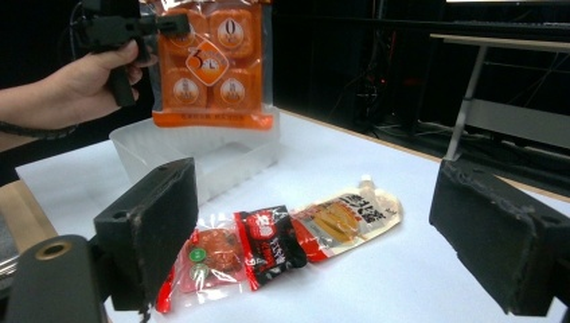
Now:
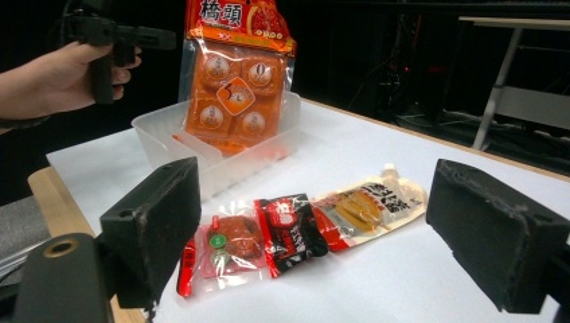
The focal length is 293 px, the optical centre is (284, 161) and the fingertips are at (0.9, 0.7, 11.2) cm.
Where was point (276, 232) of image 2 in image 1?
[256, 244]
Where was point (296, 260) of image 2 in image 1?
[276, 272]
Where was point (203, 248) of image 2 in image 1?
[182, 262]
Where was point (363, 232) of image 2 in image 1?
[341, 242]
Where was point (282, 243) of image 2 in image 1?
[262, 256]
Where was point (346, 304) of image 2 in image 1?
[325, 315]
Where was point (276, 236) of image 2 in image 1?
[256, 248]
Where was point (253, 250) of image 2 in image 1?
[233, 264]
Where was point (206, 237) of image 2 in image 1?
[185, 251]
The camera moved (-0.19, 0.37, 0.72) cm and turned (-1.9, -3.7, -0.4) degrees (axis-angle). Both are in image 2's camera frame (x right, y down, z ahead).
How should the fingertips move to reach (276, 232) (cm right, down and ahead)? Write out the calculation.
Match in image 1: (256, 244)
Lens distortion: small
Without the rotation = (256, 244) rotated by (1.9, 3.7, 0.4) degrees = (275, 233)
Parallax in x = 275 - 276 = -1 px, too small to triangulate
Estimated depth: about 32.7 cm
Right of the camera = (x - centre x) * depth / focal length = (276 - 284) * 32.7 / 293 = -0.9 cm
Down from the camera = (y - centre y) * depth / focal length = (232 - 161) * 32.7 / 293 = 7.9 cm
From the fingertips = (right, down, depth) - fingertips = (-0.9, 7.9, 32.7) - (0.9, 0.7, 11.2) = (-1.8, 7.2, 21.5) cm
Would closing now pinch that exact spot? no
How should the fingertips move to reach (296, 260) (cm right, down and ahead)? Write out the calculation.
Match in image 1: (276, 272)
Lens distortion: small
Without the rotation = (276, 272) rotated by (1.9, 3.7, 0.4) degrees = (294, 261)
Parallax in x = 294 - 296 = -2 px, too small to triangulate
Estimated depth: about 29.1 cm
Right of the camera = (x - centre x) * depth / focal length = (296 - 284) * 29.1 / 293 = 1.2 cm
Down from the camera = (y - centre y) * depth / focal length = (260 - 161) * 29.1 / 293 = 9.8 cm
From the fingertips = (right, down, depth) - fingertips = (1.2, 9.8, 29.1) - (0.9, 0.7, 11.2) = (0.3, 9.1, 17.9) cm
Would closing now pinch that exact spot? no
